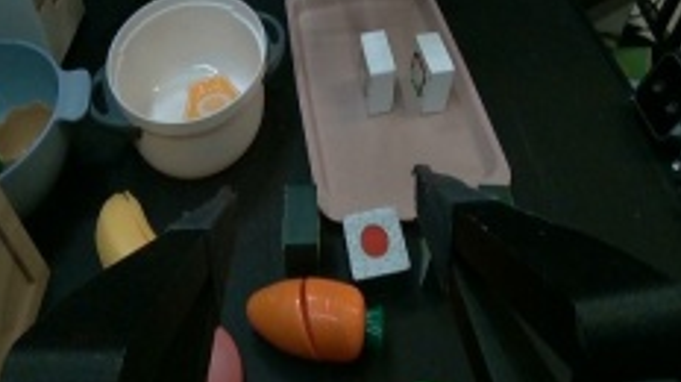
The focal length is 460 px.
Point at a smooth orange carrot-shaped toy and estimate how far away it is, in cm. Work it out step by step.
Position in the image: (306, 318)
Opposite edges: (250, 318), (380, 318)
Span in the image = 380 - 250 = 130 px
True span ~ 7.5 cm
Distance = focal length * true span / span in the image = 460 * 7.5 / 130 = 26.5 cm
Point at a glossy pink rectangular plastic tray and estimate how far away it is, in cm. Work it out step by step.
Position in the image: (359, 160)
Opposite edges: (304, 113), (471, 82)
Span in the image = sqrt((471 - 304)**2 + (113 - 82)**2) = 170 px
True span ~ 14.1 cm
Distance = focal length * true span / span in the image = 460 * 14.1 / 170 = 38.2 cm
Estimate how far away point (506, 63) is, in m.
0.420
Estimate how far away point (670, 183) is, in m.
0.349
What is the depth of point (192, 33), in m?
0.381
